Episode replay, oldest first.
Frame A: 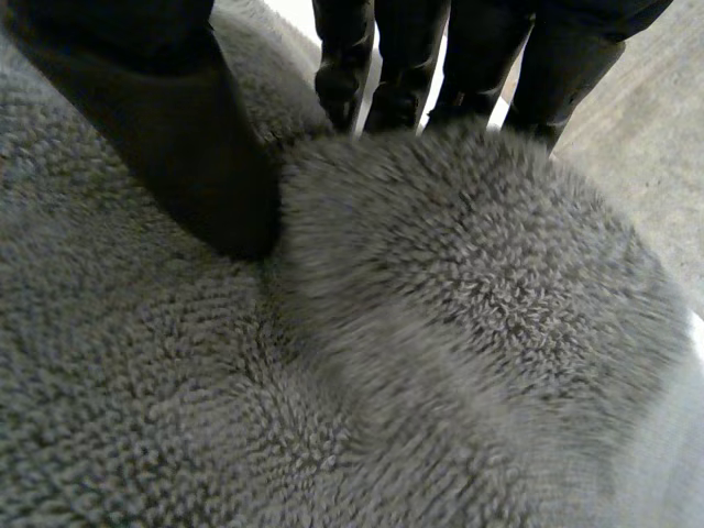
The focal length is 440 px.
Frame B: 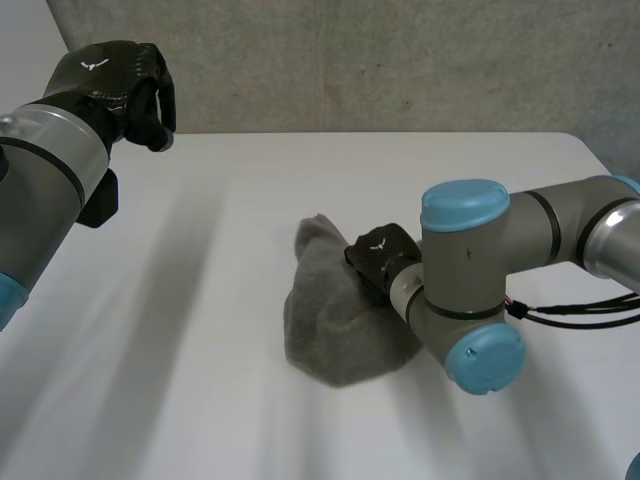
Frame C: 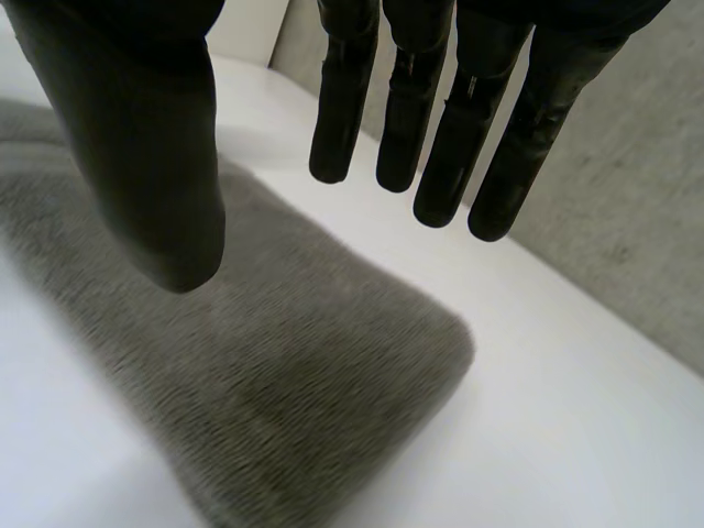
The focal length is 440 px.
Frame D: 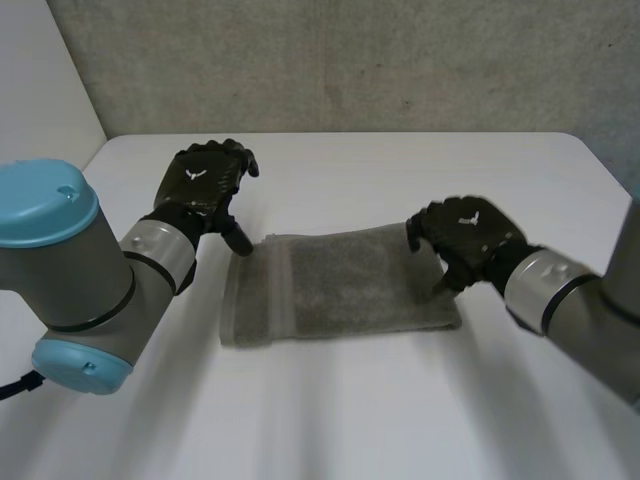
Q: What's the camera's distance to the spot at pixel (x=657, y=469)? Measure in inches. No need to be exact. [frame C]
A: 14 in.
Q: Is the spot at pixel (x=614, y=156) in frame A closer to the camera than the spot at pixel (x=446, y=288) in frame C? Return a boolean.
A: False
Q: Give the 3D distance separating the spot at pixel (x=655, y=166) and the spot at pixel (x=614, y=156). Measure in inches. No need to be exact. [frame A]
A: 2 in.
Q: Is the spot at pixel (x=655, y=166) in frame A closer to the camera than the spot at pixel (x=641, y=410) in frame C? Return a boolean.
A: False
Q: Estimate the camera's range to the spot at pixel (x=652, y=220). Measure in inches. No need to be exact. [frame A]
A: 21 in.
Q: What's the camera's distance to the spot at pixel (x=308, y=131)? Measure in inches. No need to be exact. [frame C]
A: 27 in.
